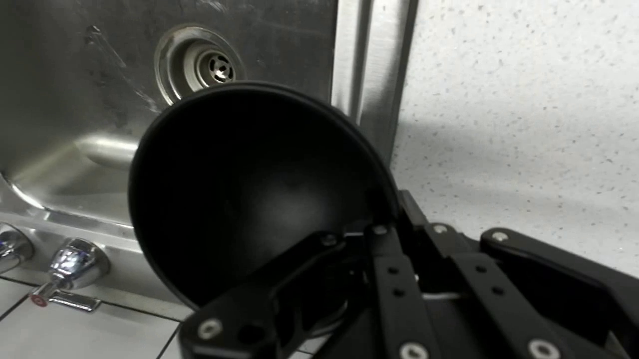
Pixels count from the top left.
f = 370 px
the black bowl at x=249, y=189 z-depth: 20 cm.
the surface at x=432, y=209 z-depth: 31 cm.
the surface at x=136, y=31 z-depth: 41 cm.
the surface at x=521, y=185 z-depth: 28 cm.
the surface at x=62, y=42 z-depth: 41 cm.
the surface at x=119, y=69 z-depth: 43 cm.
